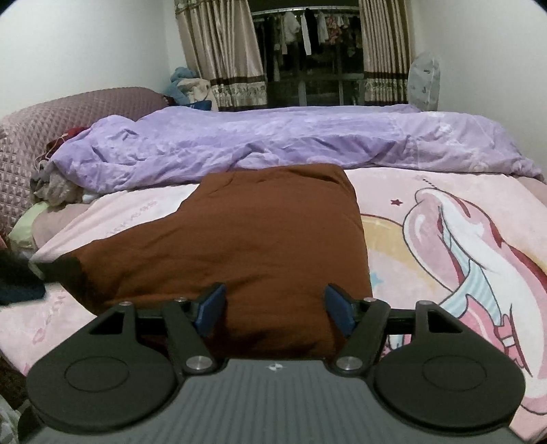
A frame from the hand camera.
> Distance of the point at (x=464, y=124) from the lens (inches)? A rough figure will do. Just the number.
27
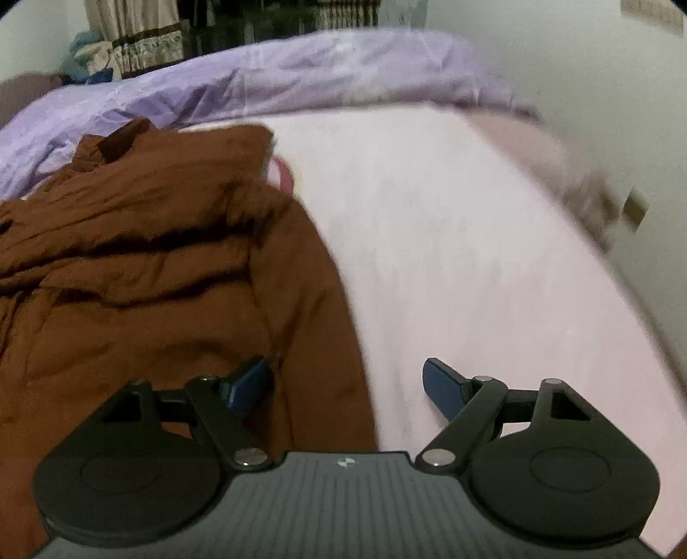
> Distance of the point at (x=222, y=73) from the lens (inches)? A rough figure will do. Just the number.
17
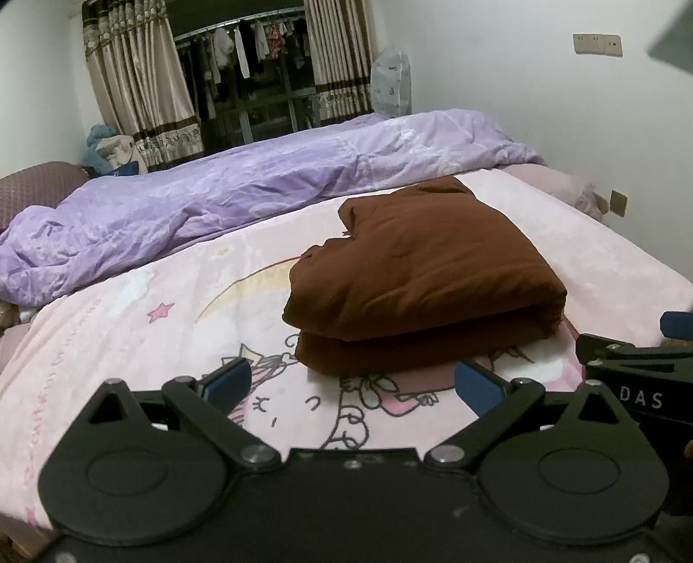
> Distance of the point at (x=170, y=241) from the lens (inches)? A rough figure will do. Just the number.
26
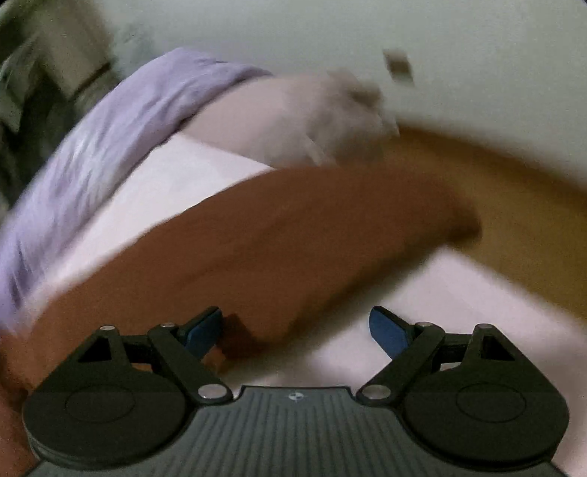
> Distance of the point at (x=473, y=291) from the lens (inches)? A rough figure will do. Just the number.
5
